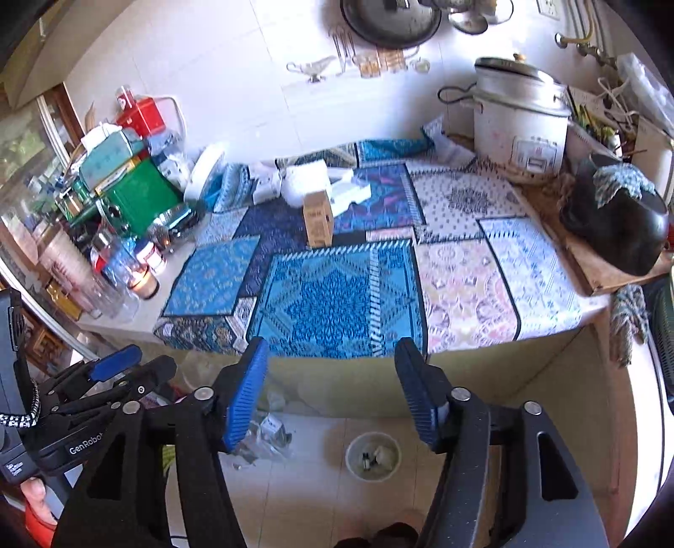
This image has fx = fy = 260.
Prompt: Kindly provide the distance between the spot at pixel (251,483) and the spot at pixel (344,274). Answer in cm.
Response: 99.7 centimeters or so.

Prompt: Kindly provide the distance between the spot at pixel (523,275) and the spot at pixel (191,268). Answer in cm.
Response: 65.0 centimeters or so.

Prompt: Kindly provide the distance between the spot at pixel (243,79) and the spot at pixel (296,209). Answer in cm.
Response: 42.7 centimeters or so.

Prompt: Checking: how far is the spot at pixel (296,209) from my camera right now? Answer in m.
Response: I'd estimate 0.576 meters.

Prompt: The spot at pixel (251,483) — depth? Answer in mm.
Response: About 791 millimeters.

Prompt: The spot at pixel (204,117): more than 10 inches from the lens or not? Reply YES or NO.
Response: YES

